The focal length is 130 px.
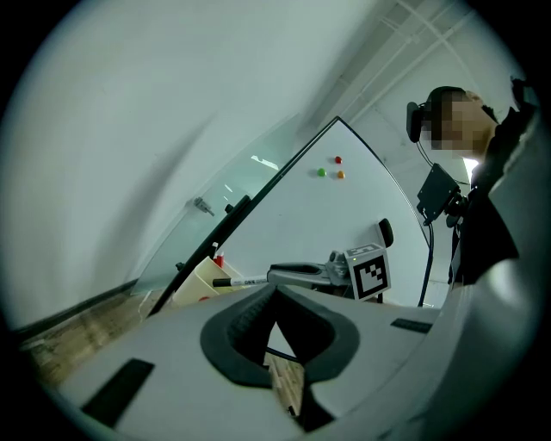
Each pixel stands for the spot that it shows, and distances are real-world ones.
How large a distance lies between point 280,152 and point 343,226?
1.461 metres

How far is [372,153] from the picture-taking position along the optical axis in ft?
1.623

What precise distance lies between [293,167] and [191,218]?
0.975 meters

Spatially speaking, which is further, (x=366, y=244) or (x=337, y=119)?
(x=337, y=119)

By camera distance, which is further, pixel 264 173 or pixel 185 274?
pixel 264 173

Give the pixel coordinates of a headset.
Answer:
(414, 122)

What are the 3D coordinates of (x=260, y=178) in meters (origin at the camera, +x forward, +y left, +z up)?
(1.362, 0.164, 0.434)

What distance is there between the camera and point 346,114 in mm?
1724

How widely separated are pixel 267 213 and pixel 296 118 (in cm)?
178.1

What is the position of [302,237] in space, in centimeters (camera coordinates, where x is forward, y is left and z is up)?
(35.8, -7.6, -5.2)

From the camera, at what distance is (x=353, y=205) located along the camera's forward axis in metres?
0.417

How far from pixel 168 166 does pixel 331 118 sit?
8.728 feet

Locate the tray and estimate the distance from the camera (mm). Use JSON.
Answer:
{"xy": [197, 282], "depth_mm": 195}

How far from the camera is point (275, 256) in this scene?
0.333 meters

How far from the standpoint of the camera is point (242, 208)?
324 mm

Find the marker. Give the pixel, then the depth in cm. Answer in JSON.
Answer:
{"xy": [244, 282], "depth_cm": 22.1}

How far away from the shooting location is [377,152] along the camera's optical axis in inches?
79.24

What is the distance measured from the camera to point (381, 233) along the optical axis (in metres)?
0.412

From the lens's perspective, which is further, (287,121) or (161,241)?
(287,121)

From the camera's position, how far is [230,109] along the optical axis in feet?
1.741
